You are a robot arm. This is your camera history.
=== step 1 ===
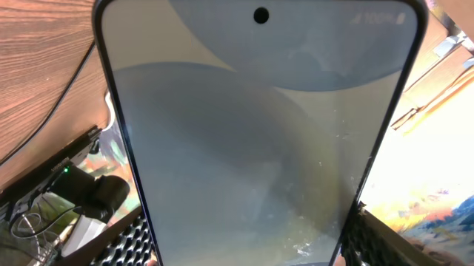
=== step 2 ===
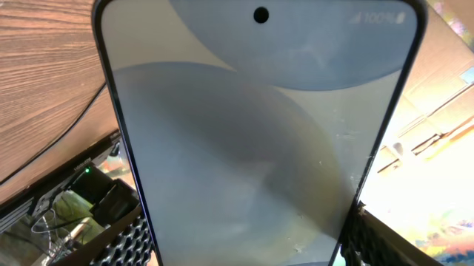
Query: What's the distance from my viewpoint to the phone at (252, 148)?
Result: 7.4 cm, roughly.
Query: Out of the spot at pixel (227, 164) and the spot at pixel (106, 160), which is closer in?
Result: The spot at pixel (227, 164), it seems.
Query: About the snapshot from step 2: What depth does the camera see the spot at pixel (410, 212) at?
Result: Looks like 105.8 cm.
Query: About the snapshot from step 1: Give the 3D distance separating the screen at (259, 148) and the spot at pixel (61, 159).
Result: roughly 54.0 cm
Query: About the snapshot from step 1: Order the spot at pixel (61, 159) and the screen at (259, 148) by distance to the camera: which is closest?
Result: Closer: the screen at (259, 148)
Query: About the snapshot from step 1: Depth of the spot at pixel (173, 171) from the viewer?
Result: Around 7.0 cm.
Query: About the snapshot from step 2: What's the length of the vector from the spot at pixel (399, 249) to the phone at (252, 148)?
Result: About 4.7 cm apart.
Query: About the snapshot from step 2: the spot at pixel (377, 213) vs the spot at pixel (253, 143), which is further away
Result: The spot at pixel (377, 213) is the farther one.
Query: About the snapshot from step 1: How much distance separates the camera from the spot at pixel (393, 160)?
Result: That's 103.9 cm.
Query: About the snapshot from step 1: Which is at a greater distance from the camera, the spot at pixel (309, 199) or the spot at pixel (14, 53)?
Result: The spot at pixel (14, 53) is further.
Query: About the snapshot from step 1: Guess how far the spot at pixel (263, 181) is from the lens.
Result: It's about 7.1 cm away.
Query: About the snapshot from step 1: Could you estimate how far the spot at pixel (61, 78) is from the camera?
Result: 33.0 cm from the camera.
